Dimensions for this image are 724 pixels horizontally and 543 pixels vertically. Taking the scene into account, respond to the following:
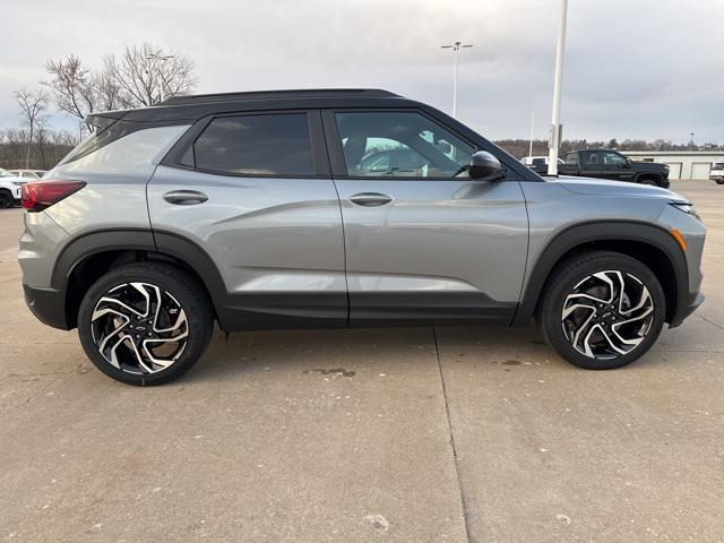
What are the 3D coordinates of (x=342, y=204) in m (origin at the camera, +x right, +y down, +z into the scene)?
(-0.12, -0.40, 3.11)

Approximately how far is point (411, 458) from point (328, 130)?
6.50ft

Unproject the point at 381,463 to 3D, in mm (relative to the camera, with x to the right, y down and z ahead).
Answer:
(94, 911, 2461)

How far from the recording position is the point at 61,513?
2154 millimetres

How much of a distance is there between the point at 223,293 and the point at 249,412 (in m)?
0.74

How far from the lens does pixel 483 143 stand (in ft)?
10.7

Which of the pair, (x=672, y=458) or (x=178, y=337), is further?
(x=178, y=337)

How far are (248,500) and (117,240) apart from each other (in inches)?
69.2

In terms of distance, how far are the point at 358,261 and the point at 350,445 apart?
1.09 meters

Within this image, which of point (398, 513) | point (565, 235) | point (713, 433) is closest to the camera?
point (398, 513)

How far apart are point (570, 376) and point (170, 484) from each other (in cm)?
247

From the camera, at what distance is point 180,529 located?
2.05 meters

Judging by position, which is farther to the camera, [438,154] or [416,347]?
[416,347]

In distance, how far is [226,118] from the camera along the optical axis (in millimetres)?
3229

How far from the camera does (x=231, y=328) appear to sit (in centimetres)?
329

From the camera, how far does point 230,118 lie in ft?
10.6

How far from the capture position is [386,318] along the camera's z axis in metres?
3.28

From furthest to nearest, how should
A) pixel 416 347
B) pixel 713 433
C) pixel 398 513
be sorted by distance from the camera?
pixel 416 347
pixel 713 433
pixel 398 513

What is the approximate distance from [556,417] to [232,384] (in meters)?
1.97

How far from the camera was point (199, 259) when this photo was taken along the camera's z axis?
3.12m

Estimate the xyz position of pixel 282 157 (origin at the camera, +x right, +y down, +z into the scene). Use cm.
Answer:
(-49, -70, 320)

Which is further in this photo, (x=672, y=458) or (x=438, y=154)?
(x=438, y=154)

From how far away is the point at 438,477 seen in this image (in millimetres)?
2342
